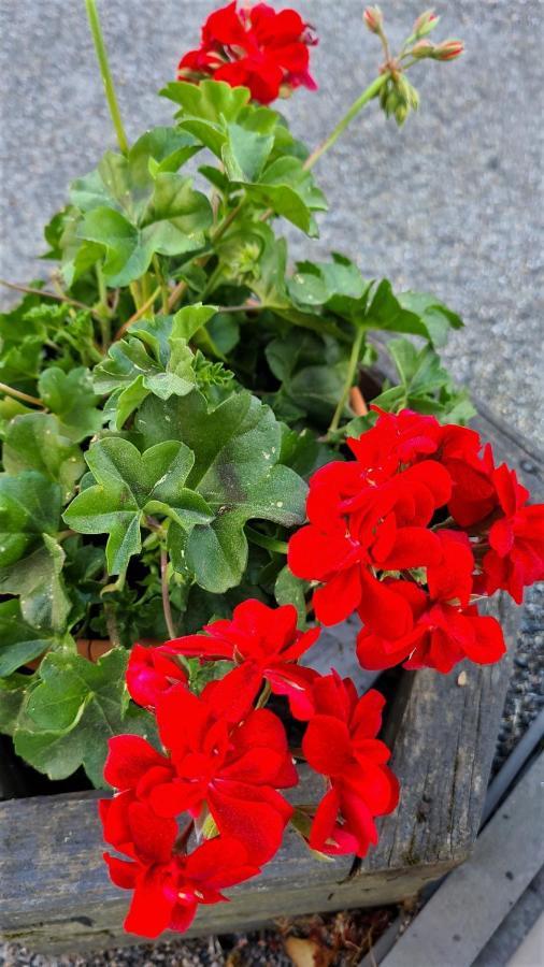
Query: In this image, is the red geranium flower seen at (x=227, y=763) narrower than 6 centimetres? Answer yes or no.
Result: Yes.
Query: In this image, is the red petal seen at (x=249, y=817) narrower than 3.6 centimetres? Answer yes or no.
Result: Yes.
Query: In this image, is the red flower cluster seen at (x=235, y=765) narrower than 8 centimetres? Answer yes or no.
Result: No.
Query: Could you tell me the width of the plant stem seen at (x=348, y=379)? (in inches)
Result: 0.1 inches.
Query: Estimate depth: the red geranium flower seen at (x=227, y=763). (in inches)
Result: 13.8 inches.
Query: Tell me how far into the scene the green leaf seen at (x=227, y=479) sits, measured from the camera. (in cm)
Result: 43.7 centimetres.
